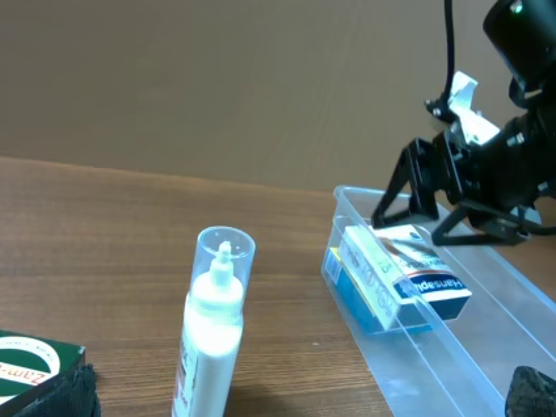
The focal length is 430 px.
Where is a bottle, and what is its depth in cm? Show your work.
Location: (213, 323)
Edges: (181, 336), (238, 345)
Size in the image = √((238 − 181)² + (345 − 336)²) = 58 px
Real size ≈ 3.0 cm
Depth = focal length × real size / size in the image = 430 × 3.0 / 58 = 22.2 cm
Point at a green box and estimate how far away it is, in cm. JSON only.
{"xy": [5, 361], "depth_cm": 25.3}
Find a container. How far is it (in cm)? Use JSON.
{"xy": [442, 367], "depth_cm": 27.1}
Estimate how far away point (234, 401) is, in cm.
30.2
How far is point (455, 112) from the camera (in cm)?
36.4
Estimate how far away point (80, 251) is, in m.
0.402
